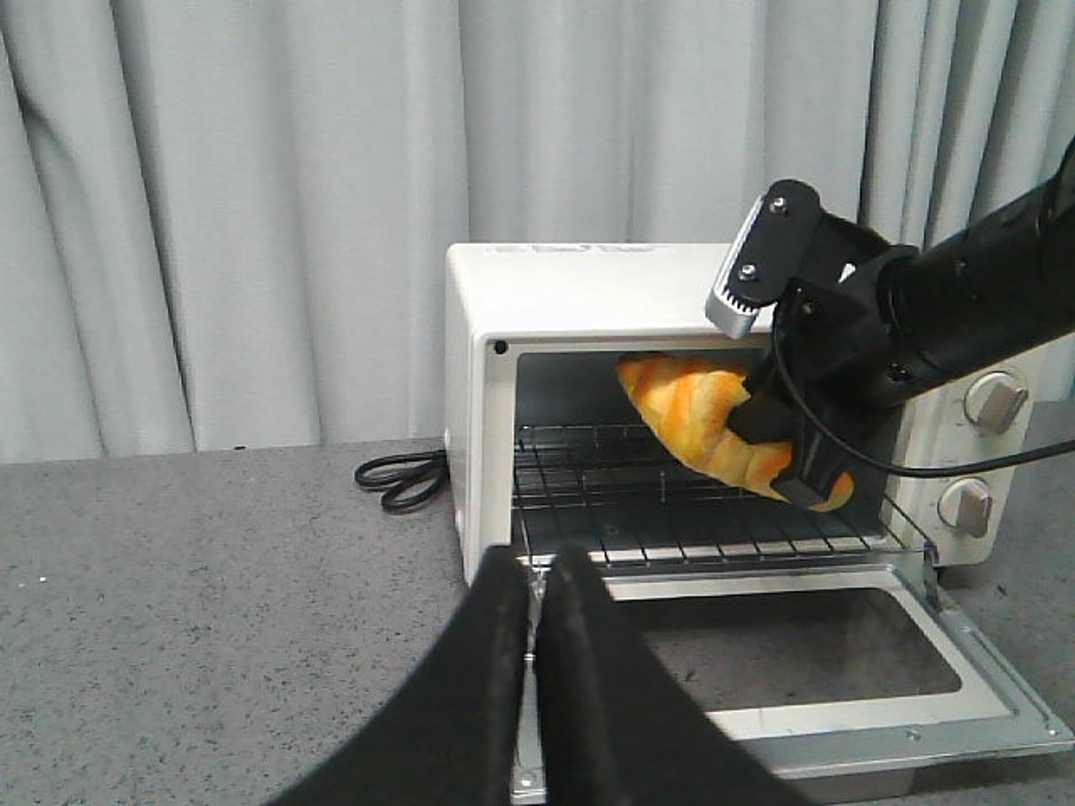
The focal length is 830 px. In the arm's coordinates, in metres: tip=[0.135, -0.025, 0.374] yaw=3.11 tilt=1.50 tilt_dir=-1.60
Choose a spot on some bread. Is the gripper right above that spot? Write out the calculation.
Bread: at (684, 395)
Spot straight below the gripper: below the image
Offset right in the image ≈ 0.093 m
Offset up in the image ≈ 0.322 m
Image right, in the arm's axes = (cos(yaw), sin(yaw)) = (cos(3.11), sin(3.11)) = (-1.000, 0.032)
Image up, in the arm's axes = (-sin(yaw), cos(yaw)) = (-0.032, -1.000)
Move = offset right * image right + offset up * image up = 0.093 * (-1.000, 0.032) + 0.322 * (-0.032, -1.000) = (-0.103, -0.319) m
Goal = tip + move = (0.135, -0.025) + (-0.103, -0.319) = (0.032, -0.344) m
Distance to move = sqrt((-0.103)^2 + (-0.319)^2) = 0.335 m
Lined up (within 0.02 m)? 0.335 >= 0.02, so no
